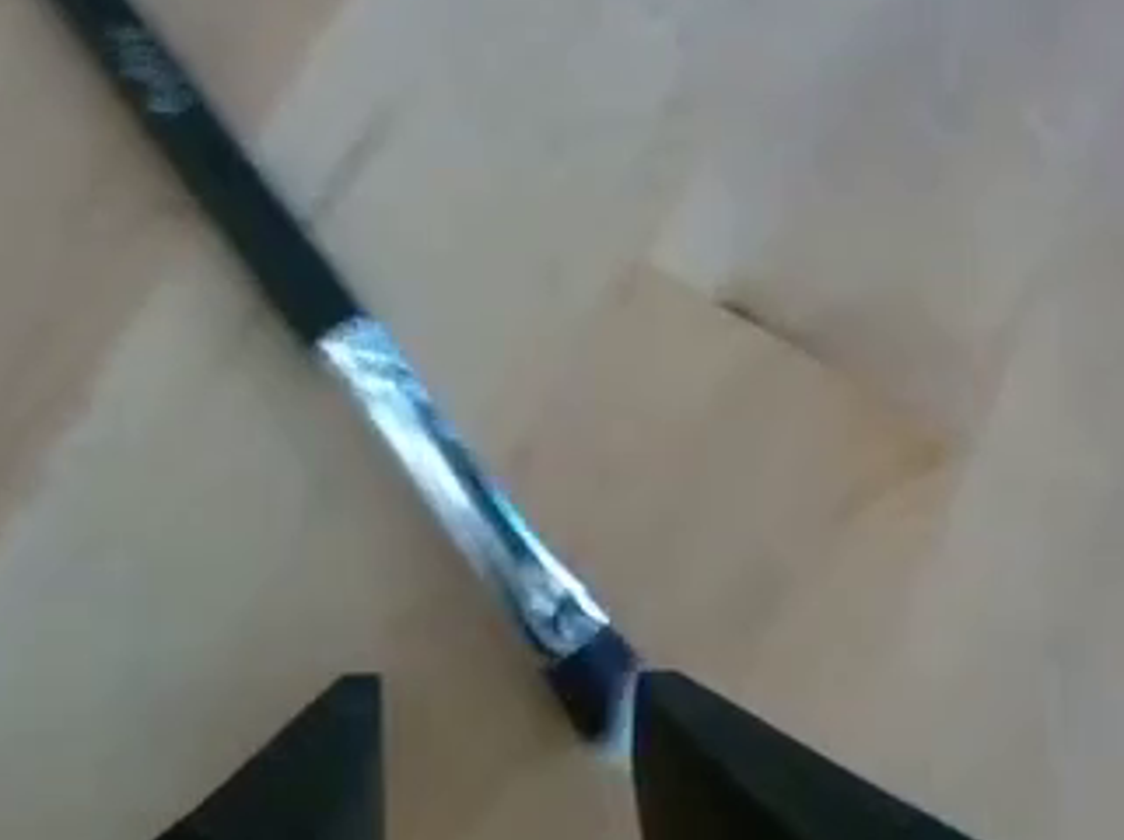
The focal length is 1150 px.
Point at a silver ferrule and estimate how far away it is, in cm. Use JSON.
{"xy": [554, 610], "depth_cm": 12.0}
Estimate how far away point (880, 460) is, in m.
0.126
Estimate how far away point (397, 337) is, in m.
0.124
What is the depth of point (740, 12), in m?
0.135
